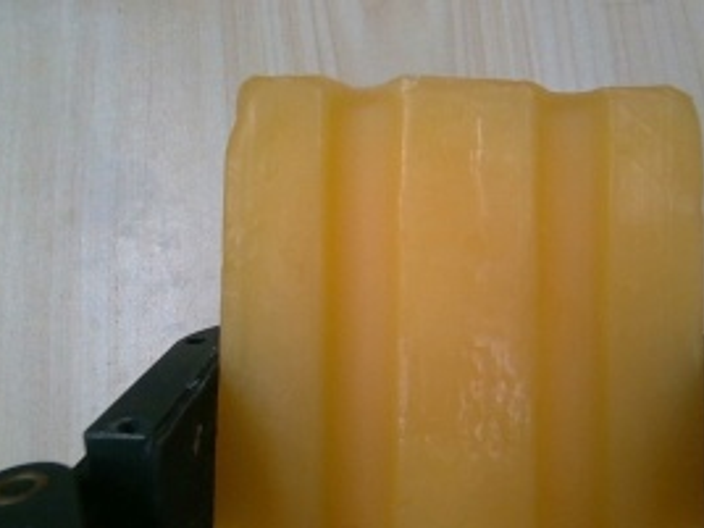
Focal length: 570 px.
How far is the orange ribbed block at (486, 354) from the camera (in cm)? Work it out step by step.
Physical size: about 6.6 cm
Edges: (224, 354), (702, 354)
Apparent size = 702 - 224 = 478 px
Depth = focal length * physical size / apparent size = 570 * 6.6 / 478 = 7.9 cm
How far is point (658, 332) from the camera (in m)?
0.077
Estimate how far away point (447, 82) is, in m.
0.081
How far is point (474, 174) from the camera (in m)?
0.079
